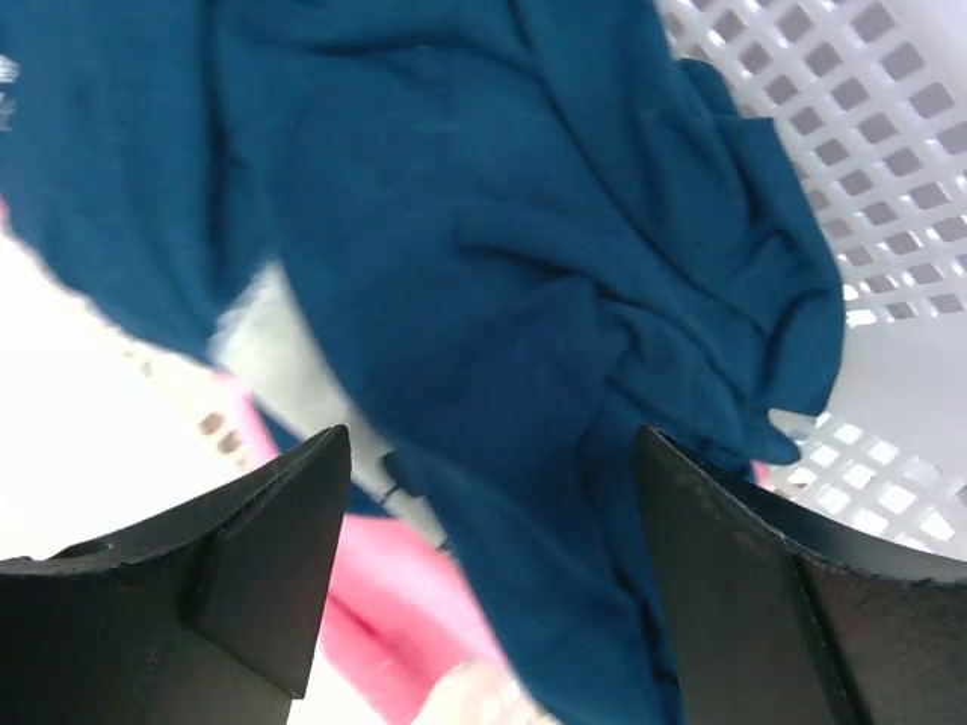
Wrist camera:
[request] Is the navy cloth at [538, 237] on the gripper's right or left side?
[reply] right
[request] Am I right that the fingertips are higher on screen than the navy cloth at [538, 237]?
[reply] no
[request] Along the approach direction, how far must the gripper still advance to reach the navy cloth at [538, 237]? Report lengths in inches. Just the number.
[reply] 1.7
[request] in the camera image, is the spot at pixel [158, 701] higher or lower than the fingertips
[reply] lower
